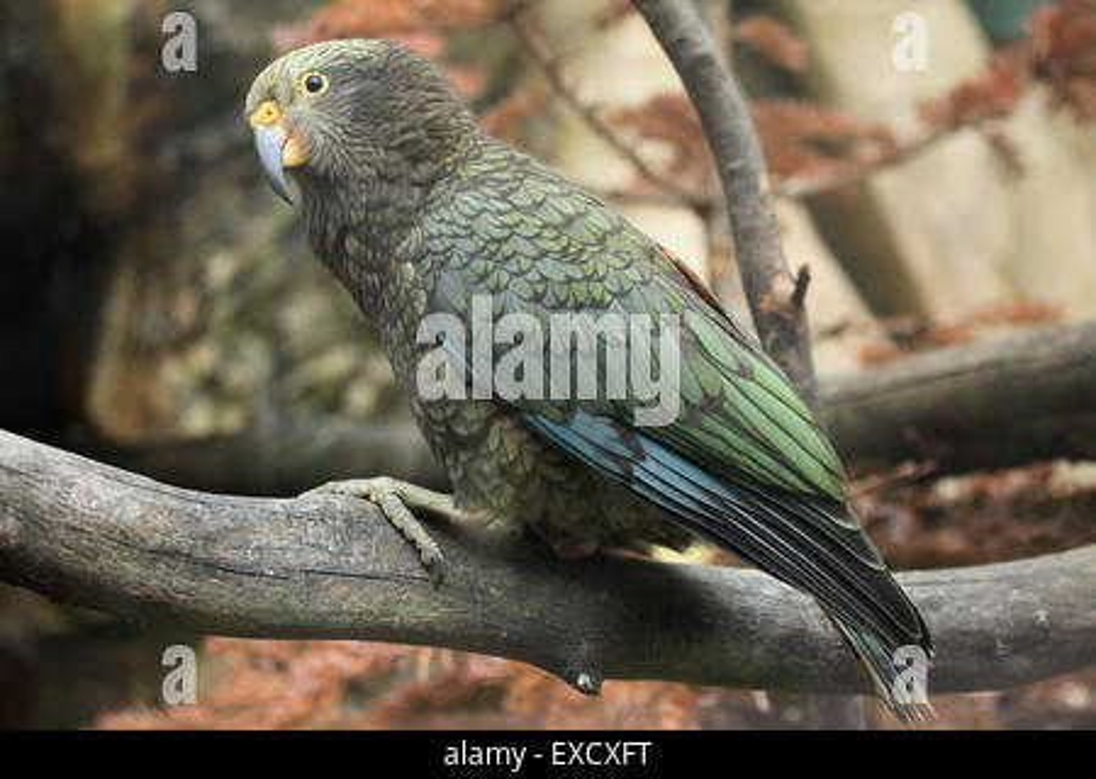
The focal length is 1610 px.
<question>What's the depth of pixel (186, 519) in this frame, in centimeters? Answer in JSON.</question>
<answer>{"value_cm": 71.6}</answer>
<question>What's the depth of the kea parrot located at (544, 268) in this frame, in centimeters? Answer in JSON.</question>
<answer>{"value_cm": 77.8}</answer>
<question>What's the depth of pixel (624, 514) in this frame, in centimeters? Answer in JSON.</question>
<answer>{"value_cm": 80.4}</answer>
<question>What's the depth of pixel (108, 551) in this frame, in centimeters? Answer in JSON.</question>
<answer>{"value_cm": 69.2}</answer>
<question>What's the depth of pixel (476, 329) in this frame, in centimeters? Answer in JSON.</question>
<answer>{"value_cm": 77.2}</answer>
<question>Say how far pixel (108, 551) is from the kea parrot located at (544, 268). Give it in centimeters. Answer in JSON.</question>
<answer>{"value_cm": 24.2}</answer>
